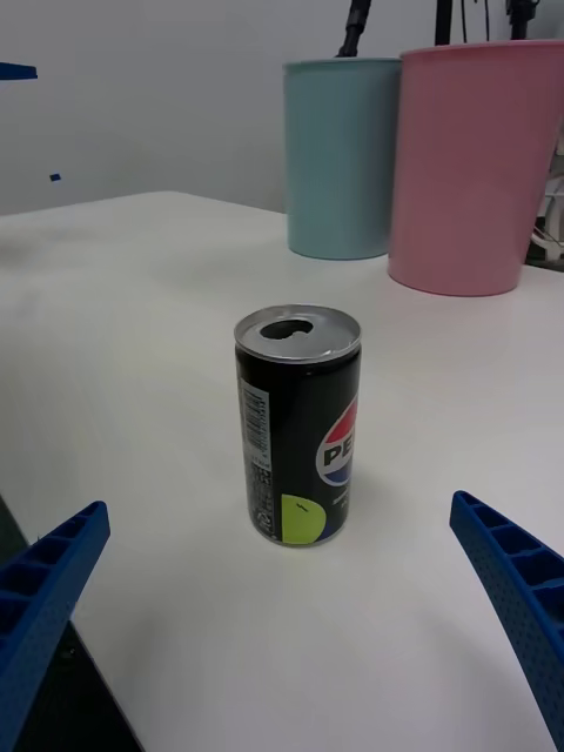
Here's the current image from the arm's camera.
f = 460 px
Q: Whats the length of the can at [300, 423]
A) 11.3 centimetres B) 61.7 centimetres C) 35.1 centimetres D) 19.9 centimetres
A: A)
Q: How wide is the can at [300, 423] where the fingers would close on it?
A) 1.0 centimetres B) 4.9 centimetres C) 2.3 centimetres
A: B)
Q: If I'm looking through this camera, how far away is the can at [300, 423]?
A) 18.2 centimetres B) 36.1 centimetres C) 12.9 centimetres D) 25.6 centimetres
A: A)
